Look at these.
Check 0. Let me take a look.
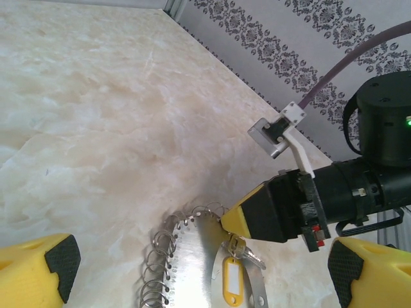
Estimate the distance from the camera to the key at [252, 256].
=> 289 millimeters
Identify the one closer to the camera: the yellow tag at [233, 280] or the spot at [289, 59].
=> the yellow tag at [233, 280]
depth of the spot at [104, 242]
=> 230 millimeters
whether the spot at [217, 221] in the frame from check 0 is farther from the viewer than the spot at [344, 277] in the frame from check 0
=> yes
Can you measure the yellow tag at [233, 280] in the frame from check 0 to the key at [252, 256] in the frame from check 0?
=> 36 millimeters
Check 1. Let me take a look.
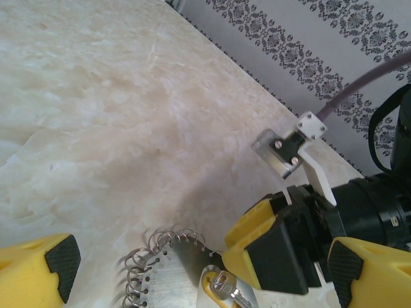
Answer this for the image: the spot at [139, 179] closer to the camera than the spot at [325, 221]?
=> no
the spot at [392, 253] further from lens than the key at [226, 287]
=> no
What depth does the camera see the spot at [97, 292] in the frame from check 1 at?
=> 201 millimeters
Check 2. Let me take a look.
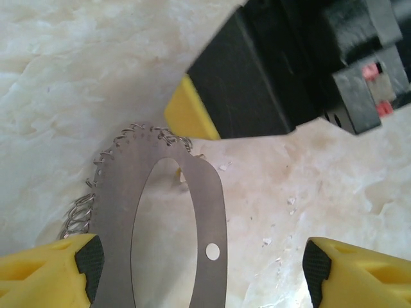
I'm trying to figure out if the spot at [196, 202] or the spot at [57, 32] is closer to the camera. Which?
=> the spot at [196, 202]
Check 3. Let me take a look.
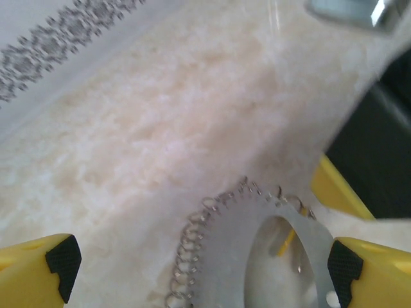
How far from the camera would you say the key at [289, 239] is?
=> 212 millimeters
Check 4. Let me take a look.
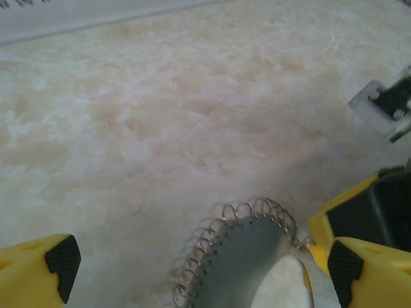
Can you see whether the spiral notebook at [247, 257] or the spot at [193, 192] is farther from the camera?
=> the spot at [193, 192]
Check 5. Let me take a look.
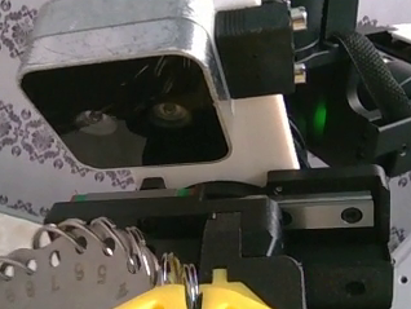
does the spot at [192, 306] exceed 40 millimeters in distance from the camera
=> yes
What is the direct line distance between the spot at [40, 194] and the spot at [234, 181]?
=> 613 millimeters
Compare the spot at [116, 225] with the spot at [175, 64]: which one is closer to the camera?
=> the spot at [175, 64]
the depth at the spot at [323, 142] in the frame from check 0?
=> 660 millimeters
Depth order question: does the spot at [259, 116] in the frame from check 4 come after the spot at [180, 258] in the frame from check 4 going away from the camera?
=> yes
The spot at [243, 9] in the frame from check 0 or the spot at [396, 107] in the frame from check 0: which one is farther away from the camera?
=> the spot at [243, 9] in the frame from check 0
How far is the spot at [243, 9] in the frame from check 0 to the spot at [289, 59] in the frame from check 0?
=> 174 millimeters
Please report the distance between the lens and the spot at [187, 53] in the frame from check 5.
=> 98 millimeters
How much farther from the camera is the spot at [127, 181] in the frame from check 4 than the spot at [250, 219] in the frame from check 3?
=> 53 millimeters
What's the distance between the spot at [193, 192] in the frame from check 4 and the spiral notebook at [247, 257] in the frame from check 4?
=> 83 millimeters
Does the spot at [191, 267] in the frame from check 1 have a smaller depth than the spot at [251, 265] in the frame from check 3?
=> no
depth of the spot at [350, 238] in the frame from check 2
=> 234 millimeters
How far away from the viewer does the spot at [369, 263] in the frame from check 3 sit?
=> 72 millimeters
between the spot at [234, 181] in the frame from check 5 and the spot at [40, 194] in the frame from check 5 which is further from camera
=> the spot at [40, 194] in the frame from check 5
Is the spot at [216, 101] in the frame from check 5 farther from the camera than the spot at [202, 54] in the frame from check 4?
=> no
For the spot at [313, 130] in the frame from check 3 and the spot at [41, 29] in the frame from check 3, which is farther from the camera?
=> the spot at [41, 29] in the frame from check 3
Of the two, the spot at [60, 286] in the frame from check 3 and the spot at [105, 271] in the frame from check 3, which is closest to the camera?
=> the spot at [60, 286] in the frame from check 3
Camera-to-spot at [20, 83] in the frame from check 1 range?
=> 287 millimeters
